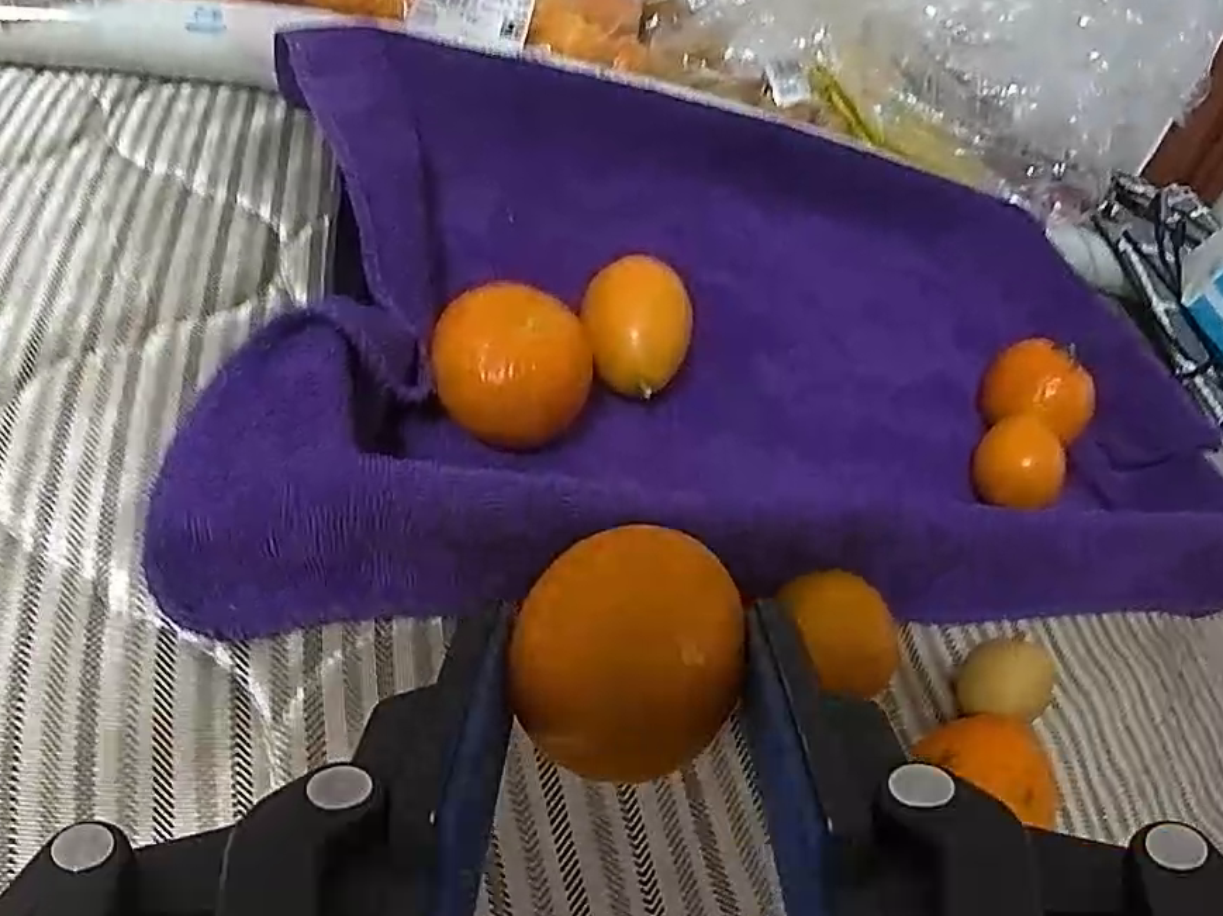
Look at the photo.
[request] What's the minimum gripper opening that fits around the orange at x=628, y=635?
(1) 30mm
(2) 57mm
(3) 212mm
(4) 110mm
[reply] (1)
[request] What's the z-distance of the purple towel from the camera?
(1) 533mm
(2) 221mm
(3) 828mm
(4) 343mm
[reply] (4)
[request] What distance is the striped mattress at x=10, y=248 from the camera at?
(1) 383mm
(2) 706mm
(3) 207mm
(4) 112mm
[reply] (3)
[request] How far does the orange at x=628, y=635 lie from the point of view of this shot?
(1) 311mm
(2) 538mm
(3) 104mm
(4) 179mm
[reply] (3)
